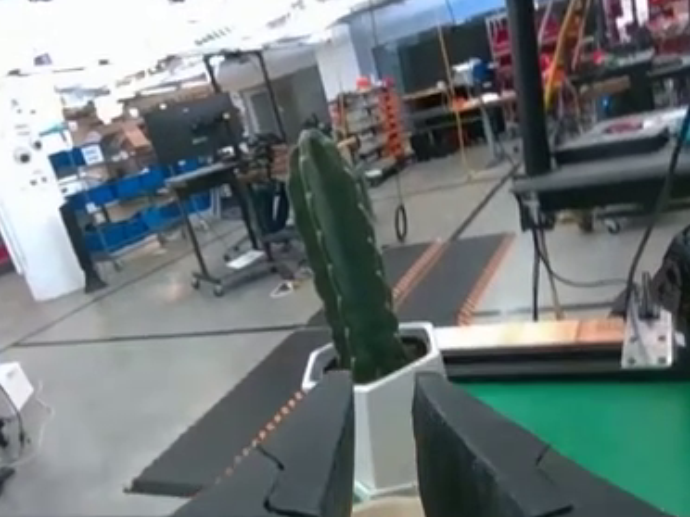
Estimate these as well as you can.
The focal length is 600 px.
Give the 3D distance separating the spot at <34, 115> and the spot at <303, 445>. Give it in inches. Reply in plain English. The real-world distance between the spot at <34, 115> and the spot at <303, 445> is approximately 290.2 inches.
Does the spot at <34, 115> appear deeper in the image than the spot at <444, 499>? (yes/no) yes
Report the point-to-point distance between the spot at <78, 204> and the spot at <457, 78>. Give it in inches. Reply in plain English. distance from the spot at <78, 204> to the spot at <457, 78> is roughly 173.2 inches
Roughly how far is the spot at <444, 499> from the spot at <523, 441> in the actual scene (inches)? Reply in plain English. The distance separating the spot at <444, 499> and the spot at <523, 441> is roughly 0.6 inches.
